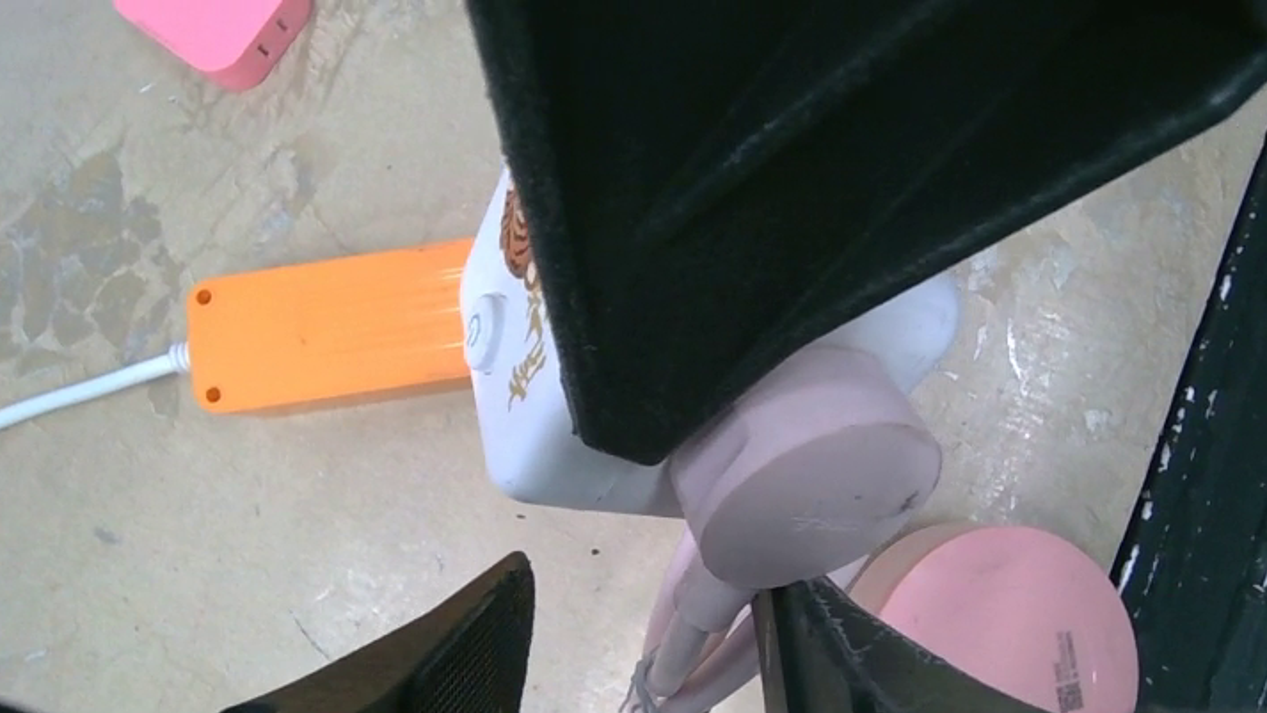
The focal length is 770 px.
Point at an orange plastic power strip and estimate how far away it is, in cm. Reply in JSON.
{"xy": [310, 333], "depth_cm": 27.2}
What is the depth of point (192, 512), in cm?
30.1
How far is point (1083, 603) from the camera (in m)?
0.254
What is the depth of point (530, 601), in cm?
14.5
